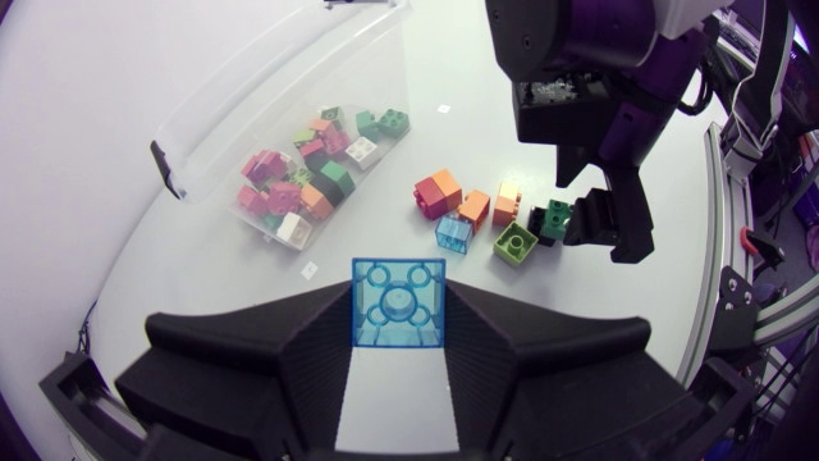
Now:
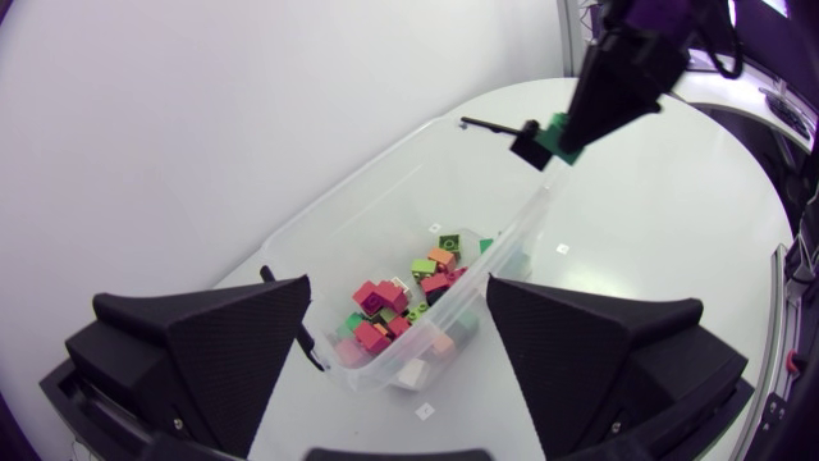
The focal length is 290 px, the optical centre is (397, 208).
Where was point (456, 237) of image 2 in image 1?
[336, 109]
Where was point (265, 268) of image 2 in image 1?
[154, 142]
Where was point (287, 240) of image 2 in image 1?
[176, 121]
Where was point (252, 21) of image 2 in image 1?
out of view
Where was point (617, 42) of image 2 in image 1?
moved
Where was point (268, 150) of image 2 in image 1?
[178, 72]
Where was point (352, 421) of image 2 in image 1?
[249, 293]
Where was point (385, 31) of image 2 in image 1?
out of view
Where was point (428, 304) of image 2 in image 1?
[307, 167]
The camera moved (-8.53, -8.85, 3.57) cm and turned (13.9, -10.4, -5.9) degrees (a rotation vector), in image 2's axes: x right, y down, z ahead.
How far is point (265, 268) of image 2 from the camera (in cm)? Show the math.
Match in image 1: (154, 142)
Lens distortion: too large to triangulate
Depth by eye: about 23.2 cm
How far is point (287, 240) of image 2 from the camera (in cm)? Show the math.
Match in image 1: (176, 121)
Lens distortion: too large to triangulate
Depth by eye: about 28.4 cm
